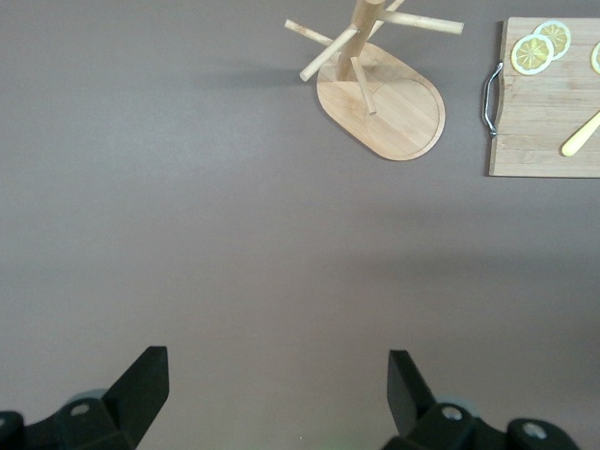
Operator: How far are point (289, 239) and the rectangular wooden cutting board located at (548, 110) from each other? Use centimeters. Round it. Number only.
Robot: 46
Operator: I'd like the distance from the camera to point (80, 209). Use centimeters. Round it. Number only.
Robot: 63
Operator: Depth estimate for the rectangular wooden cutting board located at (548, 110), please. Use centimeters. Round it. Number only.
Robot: 59
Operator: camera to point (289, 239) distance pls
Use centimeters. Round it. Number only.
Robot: 63
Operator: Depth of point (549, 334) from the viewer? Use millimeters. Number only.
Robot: 654
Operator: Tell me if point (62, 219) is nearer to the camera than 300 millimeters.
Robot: no
